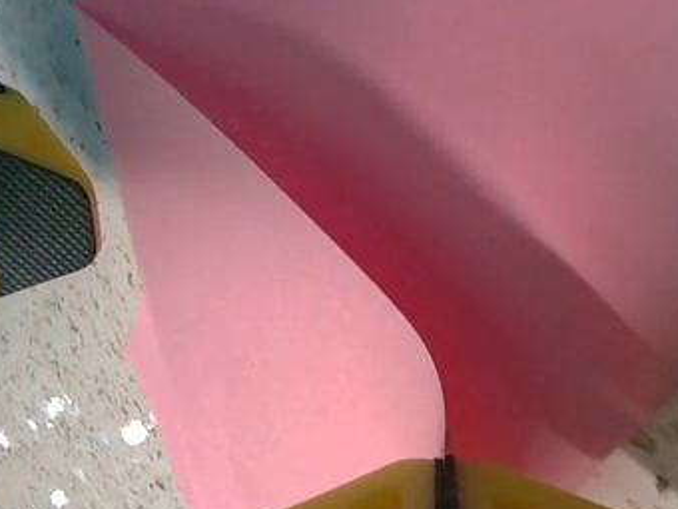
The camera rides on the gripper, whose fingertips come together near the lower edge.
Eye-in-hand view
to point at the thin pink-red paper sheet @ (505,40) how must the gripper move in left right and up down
right 0.7 centimeters, then up 4.9 centimeters
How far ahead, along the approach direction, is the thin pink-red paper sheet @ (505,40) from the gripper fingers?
approximately 2.6 centimeters
